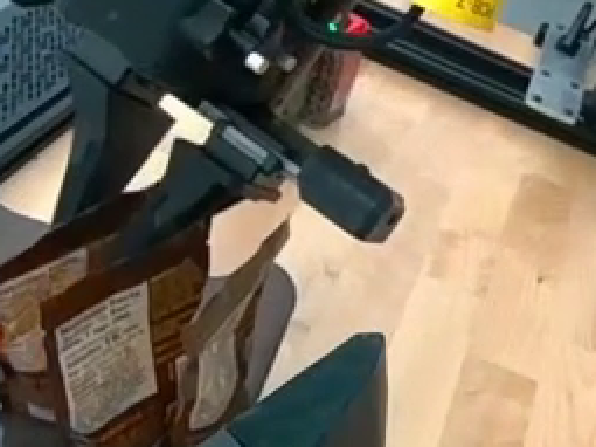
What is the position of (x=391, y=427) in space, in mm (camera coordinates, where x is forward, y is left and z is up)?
(414, -52, -112)

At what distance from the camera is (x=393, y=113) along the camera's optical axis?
63.8cm

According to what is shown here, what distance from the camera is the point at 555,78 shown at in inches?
27.67

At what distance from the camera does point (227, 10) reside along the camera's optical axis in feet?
0.836

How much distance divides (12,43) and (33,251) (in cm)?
84.1

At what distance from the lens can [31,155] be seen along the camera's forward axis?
514 mm

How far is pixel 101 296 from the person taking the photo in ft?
1.004

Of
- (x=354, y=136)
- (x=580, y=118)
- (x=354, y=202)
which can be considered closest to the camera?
(x=354, y=202)

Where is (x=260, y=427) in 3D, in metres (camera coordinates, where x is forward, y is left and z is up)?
(0.076, 0.003, -0.020)

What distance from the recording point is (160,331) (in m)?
0.335

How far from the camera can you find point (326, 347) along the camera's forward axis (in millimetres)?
447

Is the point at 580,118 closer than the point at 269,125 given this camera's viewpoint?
No

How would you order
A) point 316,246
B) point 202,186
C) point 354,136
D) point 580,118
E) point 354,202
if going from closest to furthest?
1. point 354,202
2. point 202,186
3. point 316,246
4. point 354,136
5. point 580,118

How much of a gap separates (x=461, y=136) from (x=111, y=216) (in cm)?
38.9

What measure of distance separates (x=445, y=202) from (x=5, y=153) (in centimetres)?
29.1

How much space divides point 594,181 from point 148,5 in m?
0.480

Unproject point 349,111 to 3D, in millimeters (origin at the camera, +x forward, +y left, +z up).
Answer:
(626, -44, 92)

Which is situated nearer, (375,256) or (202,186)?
(202,186)

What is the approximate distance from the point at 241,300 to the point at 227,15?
0.395 feet

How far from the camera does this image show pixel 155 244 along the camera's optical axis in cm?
31.3

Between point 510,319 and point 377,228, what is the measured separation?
25.5 cm

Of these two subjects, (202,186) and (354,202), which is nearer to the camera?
(354,202)

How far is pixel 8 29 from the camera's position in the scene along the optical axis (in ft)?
3.551
